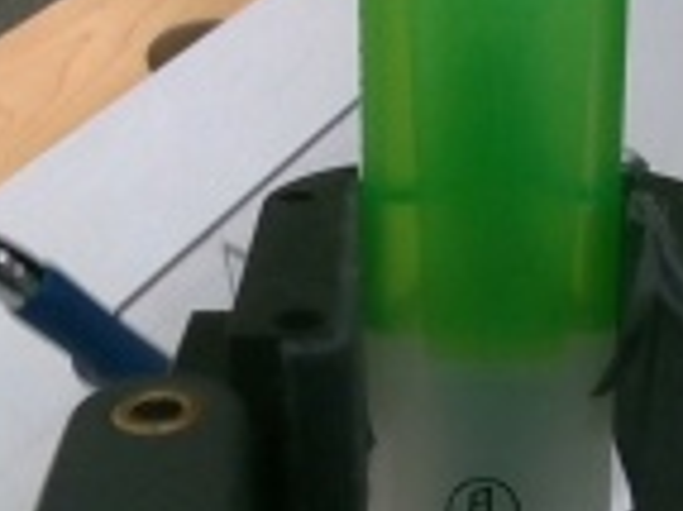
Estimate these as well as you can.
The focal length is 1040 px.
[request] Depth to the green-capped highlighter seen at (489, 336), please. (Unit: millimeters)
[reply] 99 millimeters
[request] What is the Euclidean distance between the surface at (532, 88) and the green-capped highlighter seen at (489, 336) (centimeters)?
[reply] 2.3 centimeters
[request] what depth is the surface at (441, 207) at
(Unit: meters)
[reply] 0.098 meters
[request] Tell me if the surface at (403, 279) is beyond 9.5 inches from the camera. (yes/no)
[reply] no
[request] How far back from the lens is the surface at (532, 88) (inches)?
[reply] 3.7 inches
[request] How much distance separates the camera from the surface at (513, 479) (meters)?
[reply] 0.100 meters
